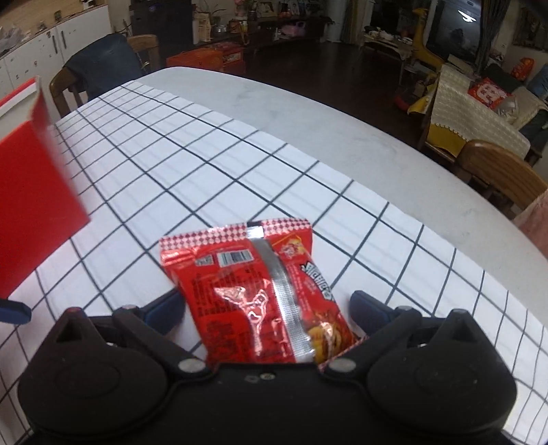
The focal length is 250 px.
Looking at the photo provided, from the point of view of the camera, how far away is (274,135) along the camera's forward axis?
0.846 ft

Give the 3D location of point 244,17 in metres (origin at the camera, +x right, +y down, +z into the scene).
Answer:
(-0.275, -2.465, 2.133)

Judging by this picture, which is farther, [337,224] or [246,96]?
[246,96]

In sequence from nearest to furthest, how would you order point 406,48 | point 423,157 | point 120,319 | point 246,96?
point 120,319, point 423,157, point 246,96, point 406,48

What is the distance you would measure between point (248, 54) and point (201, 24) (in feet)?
2.488

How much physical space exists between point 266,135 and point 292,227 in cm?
14.4

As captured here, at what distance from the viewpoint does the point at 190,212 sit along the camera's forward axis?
19.4cm

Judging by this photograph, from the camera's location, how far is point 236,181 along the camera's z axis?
0.215m

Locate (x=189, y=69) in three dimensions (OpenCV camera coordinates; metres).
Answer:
(-0.148, -0.305, 0.388)

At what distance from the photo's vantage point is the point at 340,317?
118 millimetres

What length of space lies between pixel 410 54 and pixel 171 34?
8.506 feet

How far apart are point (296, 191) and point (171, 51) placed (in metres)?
2.211

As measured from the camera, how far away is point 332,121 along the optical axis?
0.930 ft

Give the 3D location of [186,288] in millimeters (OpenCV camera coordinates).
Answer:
(-40, 27, 117)

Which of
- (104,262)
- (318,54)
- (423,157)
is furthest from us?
(318,54)

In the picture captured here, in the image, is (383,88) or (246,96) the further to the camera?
(383,88)

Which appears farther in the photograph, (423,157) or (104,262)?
(423,157)

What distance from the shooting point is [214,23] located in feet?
6.388

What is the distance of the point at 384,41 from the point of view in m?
2.063

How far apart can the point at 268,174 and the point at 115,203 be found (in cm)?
14.0

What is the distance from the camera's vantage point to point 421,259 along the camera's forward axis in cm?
17.7

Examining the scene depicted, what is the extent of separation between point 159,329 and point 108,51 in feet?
3.004

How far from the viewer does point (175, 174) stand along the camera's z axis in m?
0.218
